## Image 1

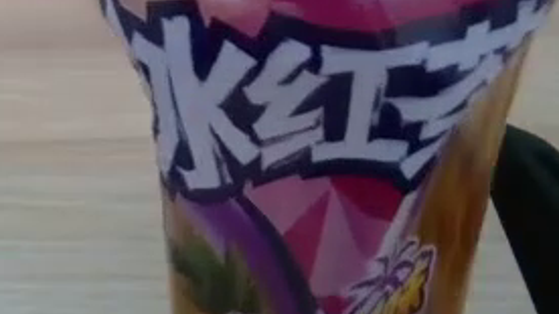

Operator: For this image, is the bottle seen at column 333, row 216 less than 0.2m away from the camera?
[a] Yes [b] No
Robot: a
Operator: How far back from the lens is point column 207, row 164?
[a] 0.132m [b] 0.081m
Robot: b
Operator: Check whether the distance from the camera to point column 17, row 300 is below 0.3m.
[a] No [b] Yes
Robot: b
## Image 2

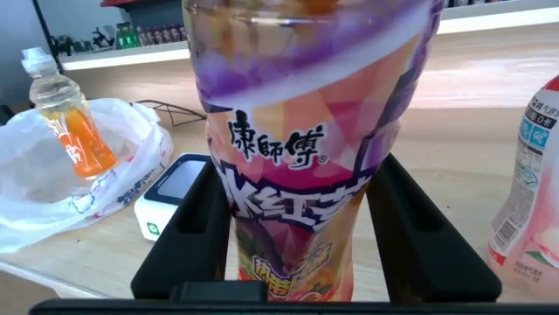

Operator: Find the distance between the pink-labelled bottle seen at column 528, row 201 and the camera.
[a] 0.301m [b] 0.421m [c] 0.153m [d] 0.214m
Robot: d
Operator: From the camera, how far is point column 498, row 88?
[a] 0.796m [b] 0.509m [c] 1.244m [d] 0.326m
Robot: b
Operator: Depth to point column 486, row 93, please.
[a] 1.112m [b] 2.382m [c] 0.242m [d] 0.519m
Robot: d
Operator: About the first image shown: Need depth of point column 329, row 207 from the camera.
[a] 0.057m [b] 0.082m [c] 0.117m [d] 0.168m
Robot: b
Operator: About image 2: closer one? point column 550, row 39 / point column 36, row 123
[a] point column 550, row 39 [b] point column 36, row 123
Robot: a
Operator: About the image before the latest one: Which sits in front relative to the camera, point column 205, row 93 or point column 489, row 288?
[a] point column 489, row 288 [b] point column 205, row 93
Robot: b
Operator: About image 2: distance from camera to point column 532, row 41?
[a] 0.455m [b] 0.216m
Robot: a
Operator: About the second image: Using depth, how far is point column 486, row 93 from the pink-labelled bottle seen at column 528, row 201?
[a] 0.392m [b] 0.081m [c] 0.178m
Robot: a
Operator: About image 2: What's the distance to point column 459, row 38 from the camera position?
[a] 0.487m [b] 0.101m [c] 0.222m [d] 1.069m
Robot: a
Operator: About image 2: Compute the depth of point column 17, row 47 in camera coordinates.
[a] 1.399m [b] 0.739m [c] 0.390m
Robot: b
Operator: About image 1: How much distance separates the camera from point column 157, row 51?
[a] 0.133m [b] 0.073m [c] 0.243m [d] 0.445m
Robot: b
